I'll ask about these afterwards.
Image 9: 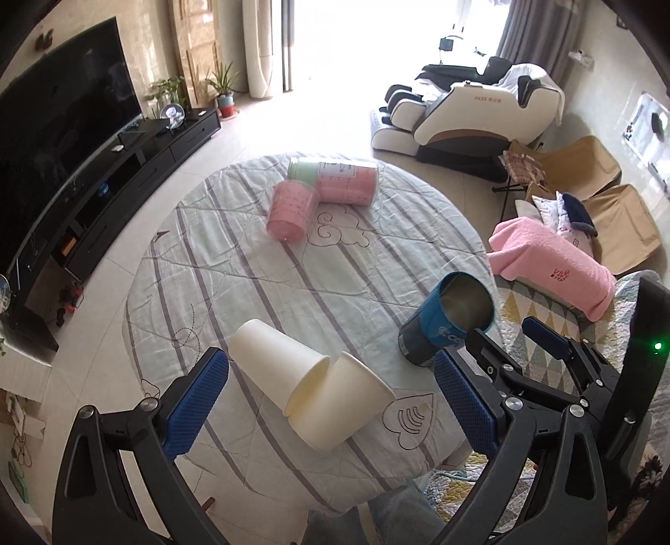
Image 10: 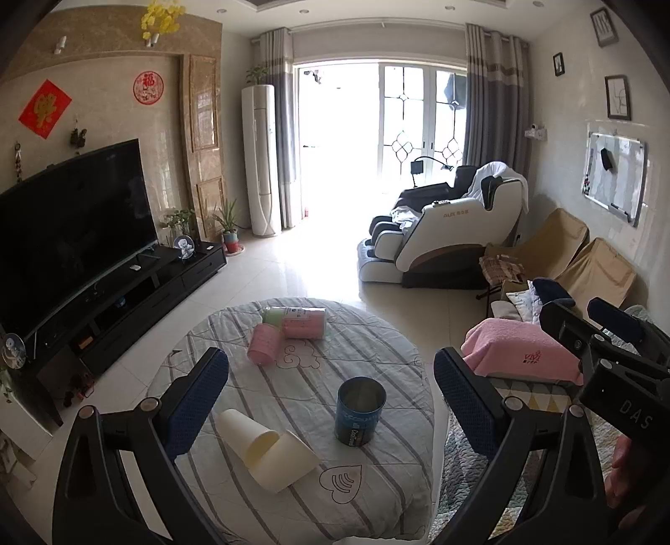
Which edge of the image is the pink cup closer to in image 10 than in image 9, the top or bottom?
Bottom.
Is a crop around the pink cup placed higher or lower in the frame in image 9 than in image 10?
Higher.
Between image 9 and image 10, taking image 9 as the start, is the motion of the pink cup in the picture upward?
No.
